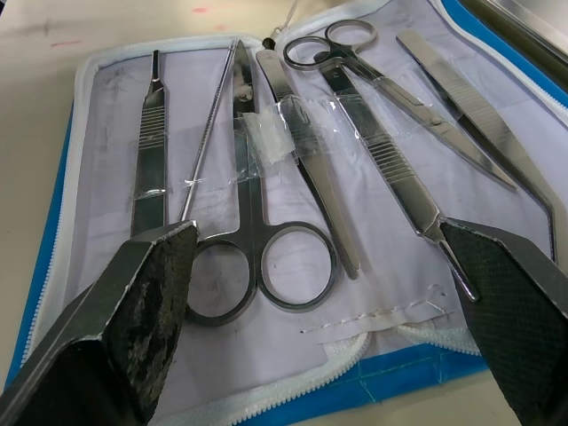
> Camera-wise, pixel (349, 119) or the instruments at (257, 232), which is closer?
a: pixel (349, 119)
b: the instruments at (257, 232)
b: the instruments at (257, 232)
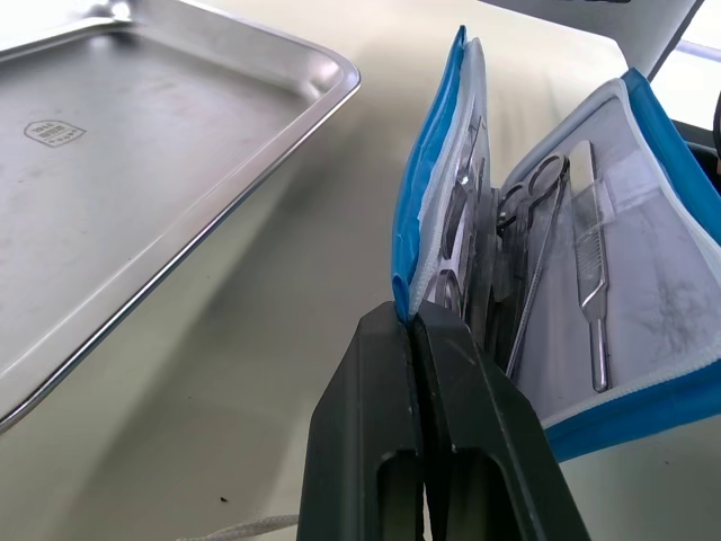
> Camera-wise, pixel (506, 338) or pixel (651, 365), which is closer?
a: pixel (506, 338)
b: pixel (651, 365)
b: pixel (651, 365)
